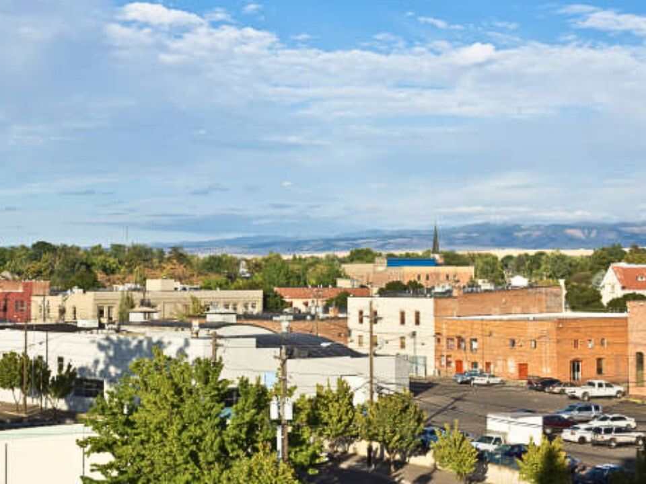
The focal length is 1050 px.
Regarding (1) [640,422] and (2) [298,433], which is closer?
(2) [298,433]

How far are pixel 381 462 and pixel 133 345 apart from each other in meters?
17.8

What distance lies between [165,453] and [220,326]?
39406 millimetres

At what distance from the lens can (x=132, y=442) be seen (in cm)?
3222

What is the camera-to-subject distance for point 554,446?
3875cm

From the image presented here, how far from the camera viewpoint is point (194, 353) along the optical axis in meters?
58.4

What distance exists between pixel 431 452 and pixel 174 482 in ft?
67.3

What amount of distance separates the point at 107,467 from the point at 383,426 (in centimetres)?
1765

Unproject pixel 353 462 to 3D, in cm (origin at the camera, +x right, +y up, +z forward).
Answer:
(147, -1065, 5052)

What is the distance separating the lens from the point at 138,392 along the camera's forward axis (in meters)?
33.3

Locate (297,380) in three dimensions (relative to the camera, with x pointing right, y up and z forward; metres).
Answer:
(-1.41, -7.74, 58.61)

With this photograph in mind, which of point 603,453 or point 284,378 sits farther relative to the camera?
point 603,453

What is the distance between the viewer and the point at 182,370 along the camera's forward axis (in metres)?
32.3

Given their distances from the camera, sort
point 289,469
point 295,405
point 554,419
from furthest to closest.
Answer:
point 554,419
point 295,405
point 289,469

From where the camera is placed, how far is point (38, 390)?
67.1 meters

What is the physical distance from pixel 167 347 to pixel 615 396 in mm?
32435

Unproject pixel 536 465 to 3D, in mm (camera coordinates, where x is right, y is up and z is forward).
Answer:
(7867, -8241, 38677)

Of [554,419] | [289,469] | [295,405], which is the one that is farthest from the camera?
[554,419]

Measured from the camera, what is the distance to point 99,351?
6308cm

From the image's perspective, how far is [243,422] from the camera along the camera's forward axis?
32445 mm

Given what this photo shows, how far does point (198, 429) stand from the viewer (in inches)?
1227

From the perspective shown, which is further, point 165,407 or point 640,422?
point 640,422

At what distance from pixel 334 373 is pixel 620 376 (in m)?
29.9
